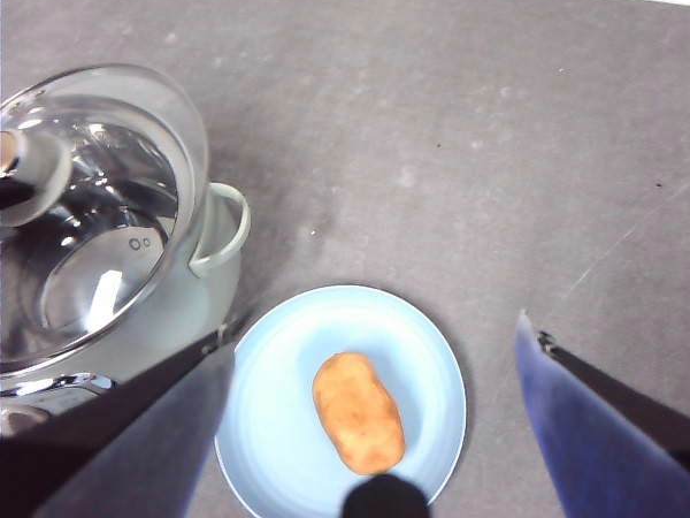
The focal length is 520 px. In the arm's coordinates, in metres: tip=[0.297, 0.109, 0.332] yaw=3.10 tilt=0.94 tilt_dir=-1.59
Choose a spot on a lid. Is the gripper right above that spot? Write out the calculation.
Lid: at (104, 150)
Going straight down, the gripper lands at: (381, 494)
Gap right in the picture ≈ -0.234 m
Gap up in the picture ≈ 0.247 m
Picture right, in the arm's axes = (cos(yaw), sin(yaw)) = (cos(3.10), sin(3.10)) = (-0.999, 0.042)
Picture up, in the arm's axes = (-sin(yaw), cos(yaw)) = (-0.042, -0.999)
Move = gap right · picture right + gap up · picture up = -0.234 · (-0.999, 0.042) + 0.247 · (-0.042, -0.999) = (0.223, -0.257) m
Target = tip + move = (0.297, 0.109) + (0.223, -0.257) = (0.520, -0.148) m
Length of the move = √(0.223² + (-0.257)²) = 0.340 m
Lined up (within 0.02 m)? 0.340 ≥ 0.02, so no
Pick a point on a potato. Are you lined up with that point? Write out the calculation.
Potato: at (357, 409)
Going straight down, the gripper lands at: (381, 494)
Gap right in the picture ≈ -0.018 m
Gap up in the picture ≈ 0.049 m
Picture right, in the arm's axes = (cos(yaw), sin(yaw)) = (cos(3.10), sin(3.10)) = (-0.999, 0.042)
Picture up, in the arm's axes = (-sin(yaw), cos(yaw)) = (-0.042, -0.999)
Move = gap right · picture right + gap up · picture up = -0.018 · (-0.999, 0.042) + 0.049 · (-0.042, -0.999) = (0.016, -0.050) m
Target = tip + move = (0.297, 0.109) + (0.016, -0.050) = (0.313, 0.059) m
Length of the move = √(0.016² + (-0.050)²) = 0.052 m
Lined up (within 0.02 m)? 0.052 ≥ 0.02, so no
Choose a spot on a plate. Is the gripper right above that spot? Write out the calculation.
Plate: at (284, 471)
Going straight down, the gripper lands at: (381, 494)
Gap right in the picture ≈ -0.077 m
Gap up in the picture ≈ 0.016 m
Picture right, in the arm's axes = (cos(yaw), sin(yaw)) = (cos(3.10), sin(3.10)) = (-0.999, 0.042)
Picture up, in the arm's axes = (-sin(yaw), cos(yaw)) = (-0.042, -0.999)
Move = gap right · picture right + gap up · picture up = -0.077 · (-0.999, 0.042) + 0.016 · (-0.042, -0.999) = (0.076, -0.019) m
Target = tip + move = (0.297, 0.109) + (0.076, -0.019) = (0.373, 0.090) m
Length of the move = √(0.076² + (-0.019)²) = 0.078 m
Lined up (within 0.02 m)? 0.078 ≥ 0.02, so no
